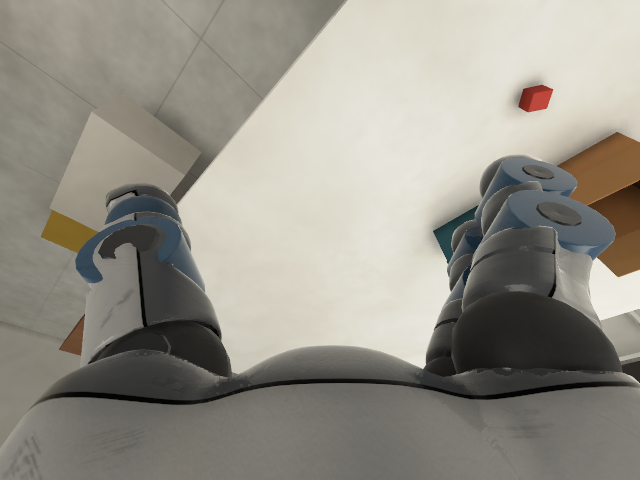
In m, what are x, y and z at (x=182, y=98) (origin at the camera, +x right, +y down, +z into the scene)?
(-0.641, -0.660, 1.239)

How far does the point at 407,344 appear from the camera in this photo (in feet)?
4.240

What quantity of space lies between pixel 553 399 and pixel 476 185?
76.7 centimetres

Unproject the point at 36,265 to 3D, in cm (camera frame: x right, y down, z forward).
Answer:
(-214.6, 19.3, 201.3)

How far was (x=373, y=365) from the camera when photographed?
3.8 cm

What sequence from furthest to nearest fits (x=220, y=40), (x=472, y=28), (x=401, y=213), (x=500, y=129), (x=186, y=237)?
(x=220, y=40), (x=401, y=213), (x=500, y=129), (x=472, y=28), (x=186, y=237)

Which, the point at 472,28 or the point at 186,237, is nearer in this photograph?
the point at 186,237

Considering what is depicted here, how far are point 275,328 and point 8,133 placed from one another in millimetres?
1665

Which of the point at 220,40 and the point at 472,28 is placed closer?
the point at 472,28

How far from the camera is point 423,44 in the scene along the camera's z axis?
0.483m

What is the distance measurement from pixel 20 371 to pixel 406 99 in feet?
12.608

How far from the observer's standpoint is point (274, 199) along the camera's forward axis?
0.708m

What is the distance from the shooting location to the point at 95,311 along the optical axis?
6.0cm

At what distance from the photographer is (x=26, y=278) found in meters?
2.115

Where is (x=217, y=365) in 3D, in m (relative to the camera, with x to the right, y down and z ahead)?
(-0.022, 0.027, 0.058)

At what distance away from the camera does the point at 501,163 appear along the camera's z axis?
0.089m

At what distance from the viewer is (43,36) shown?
1077 millimetres

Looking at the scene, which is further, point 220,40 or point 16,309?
point 16,309

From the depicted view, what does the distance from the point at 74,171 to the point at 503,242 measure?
1.500 m

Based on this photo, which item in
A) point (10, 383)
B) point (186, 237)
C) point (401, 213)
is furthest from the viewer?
point (10, 383)

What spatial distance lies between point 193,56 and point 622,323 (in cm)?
380.2

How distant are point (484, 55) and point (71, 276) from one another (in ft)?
9.374

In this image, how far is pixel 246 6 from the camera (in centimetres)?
102.2
